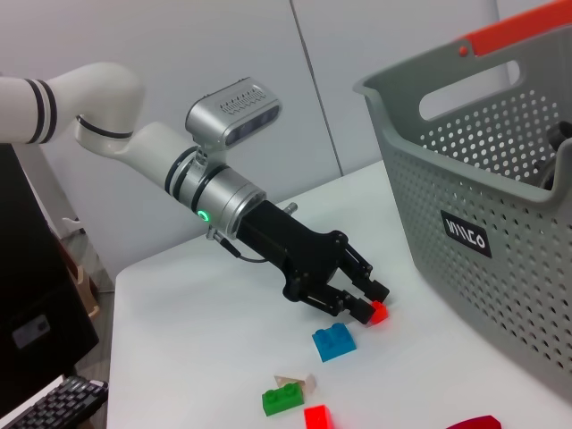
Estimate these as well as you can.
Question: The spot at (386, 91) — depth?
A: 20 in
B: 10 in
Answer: A

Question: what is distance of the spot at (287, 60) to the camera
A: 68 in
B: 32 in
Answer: B

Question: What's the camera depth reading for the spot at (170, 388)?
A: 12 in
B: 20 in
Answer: B

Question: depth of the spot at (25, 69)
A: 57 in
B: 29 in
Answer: B

